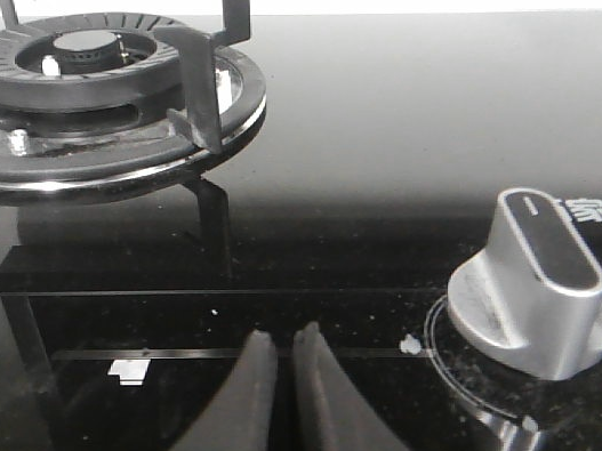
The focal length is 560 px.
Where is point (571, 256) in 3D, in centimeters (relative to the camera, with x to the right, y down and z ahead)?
(6.6, 0.8, 14.2)

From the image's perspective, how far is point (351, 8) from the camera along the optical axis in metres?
0.560

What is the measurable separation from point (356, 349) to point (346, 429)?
10.1 centimetres

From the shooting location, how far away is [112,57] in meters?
0.302

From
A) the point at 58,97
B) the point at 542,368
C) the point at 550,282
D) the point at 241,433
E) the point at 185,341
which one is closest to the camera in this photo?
the point at 241,433

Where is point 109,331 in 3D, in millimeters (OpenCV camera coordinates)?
(-62, 35, 183)

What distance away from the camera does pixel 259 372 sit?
0.303 feet

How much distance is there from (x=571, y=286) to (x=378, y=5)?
19.03 inches

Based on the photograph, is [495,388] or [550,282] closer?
[550,282]

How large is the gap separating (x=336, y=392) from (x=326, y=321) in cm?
10.1

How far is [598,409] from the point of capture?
0.511 ft

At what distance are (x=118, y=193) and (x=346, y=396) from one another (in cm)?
19.0

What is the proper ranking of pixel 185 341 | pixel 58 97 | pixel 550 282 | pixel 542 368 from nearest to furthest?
pixel 550 282, pixel 542 368, pixel 185 341, pixel 58 97

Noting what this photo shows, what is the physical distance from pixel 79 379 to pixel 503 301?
4.91 inches

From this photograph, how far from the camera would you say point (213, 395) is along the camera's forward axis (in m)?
0.158

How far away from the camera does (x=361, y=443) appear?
0.230ft

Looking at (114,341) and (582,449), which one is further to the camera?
(114,341)

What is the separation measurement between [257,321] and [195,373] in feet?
0.090

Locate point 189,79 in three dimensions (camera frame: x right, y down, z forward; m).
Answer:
(-0.047, -0.061, 0.232)

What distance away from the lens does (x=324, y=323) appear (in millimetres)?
182

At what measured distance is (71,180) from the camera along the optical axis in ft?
0.804

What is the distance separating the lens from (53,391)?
0.540 feet

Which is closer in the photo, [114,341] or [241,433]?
[241,433]
